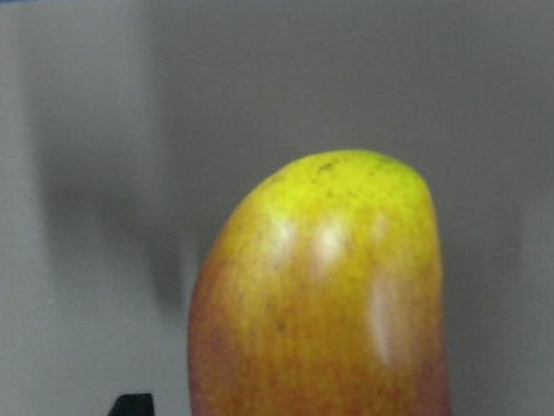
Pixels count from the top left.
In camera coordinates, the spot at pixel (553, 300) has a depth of 7.6 inches.
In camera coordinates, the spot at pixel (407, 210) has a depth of 6.0 inches.
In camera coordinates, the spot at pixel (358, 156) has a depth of 6.3 inches.
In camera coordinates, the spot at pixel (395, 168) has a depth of 6.2 inches.
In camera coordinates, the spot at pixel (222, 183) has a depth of 7.4 inches.
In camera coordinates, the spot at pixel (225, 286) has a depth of 6.1 inches.
